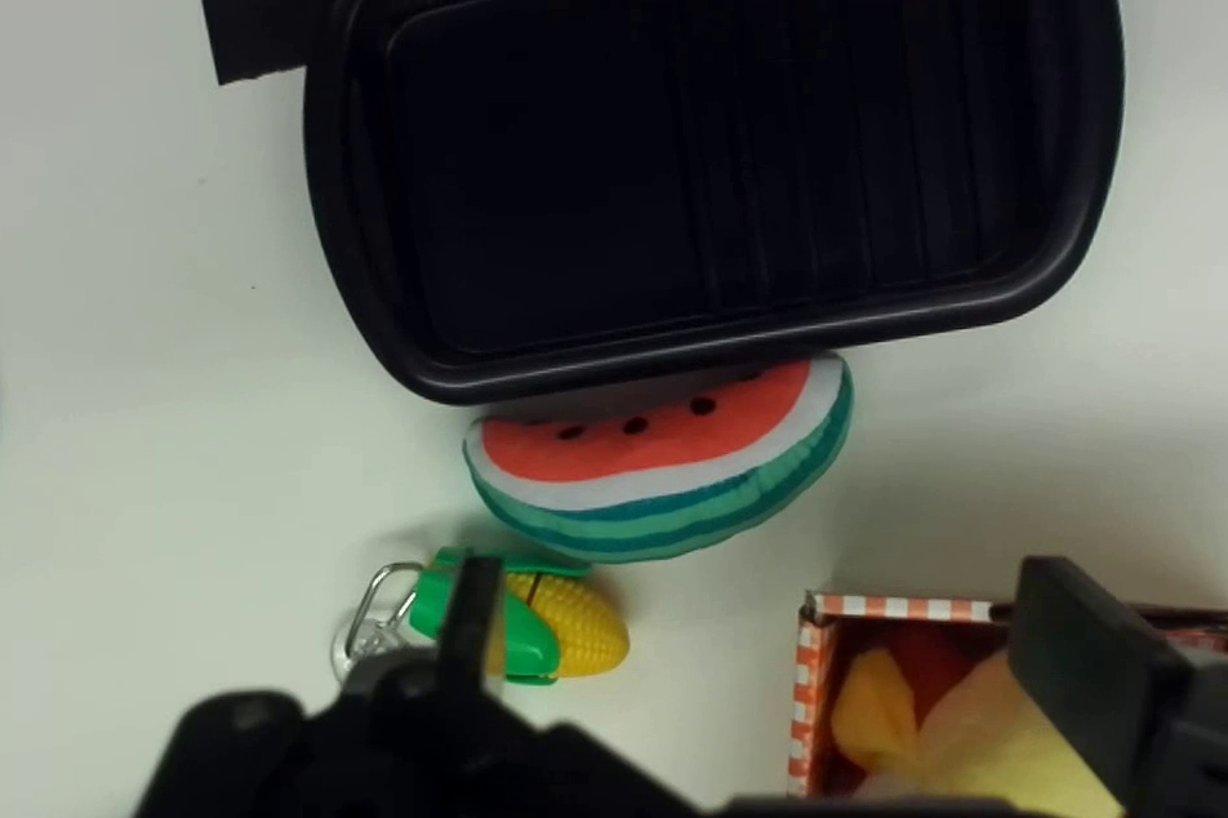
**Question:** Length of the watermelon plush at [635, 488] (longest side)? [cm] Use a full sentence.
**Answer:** Tip to tip, the watermelon plush at [635, 488] measures about 12.1 centimetres.

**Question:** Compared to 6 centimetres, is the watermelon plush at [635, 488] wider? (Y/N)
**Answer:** N

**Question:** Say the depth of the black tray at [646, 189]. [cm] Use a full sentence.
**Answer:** The distance from the camera to the black tray at [646, 189] is 33.2 centimetres.

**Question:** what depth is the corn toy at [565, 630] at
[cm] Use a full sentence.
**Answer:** The corn toy at [565, 630] lies at roughly 33.1 centimetres from the camera.

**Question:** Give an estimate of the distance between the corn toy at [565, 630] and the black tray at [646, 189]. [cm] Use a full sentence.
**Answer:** The black tray at [646, 189] lies at a distance from the corn toy at [565, 630] of about 15.7 centimetres.

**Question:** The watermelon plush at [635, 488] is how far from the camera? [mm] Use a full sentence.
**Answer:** The estimated depth of the watermelon plush at [635, 488] from the camera is 295 millimetres.

